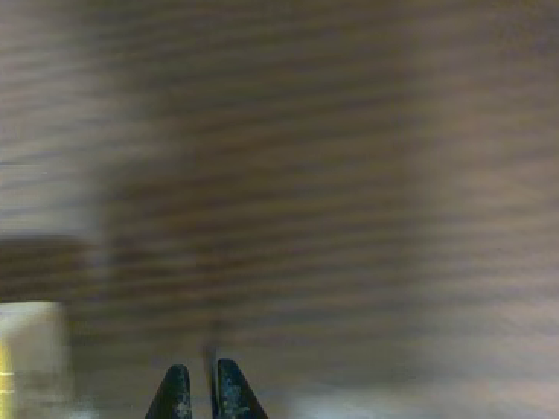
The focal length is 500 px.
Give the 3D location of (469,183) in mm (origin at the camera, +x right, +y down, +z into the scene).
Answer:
(38, -5, 111)

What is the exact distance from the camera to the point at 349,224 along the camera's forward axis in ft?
0.353

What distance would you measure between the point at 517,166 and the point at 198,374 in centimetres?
7.9

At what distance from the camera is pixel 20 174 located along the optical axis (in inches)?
3.87

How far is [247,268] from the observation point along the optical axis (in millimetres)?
105

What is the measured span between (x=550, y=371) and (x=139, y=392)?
8.6 cm

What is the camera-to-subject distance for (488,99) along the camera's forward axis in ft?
0.365

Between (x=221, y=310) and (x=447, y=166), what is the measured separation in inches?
2.19

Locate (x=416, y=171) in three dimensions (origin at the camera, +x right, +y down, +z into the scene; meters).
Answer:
(0.028, -0.008, 0.109)

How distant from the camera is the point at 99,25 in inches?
3.97

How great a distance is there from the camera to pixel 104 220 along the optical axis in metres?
0.101

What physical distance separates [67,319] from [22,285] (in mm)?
12

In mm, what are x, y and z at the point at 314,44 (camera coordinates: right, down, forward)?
(7, -34, 107)

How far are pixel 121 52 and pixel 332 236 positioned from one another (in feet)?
0.194

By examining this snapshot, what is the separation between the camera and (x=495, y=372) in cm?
11.1

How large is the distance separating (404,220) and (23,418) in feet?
0.271

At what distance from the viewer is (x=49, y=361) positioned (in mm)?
90

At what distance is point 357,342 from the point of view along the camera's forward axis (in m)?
0.108
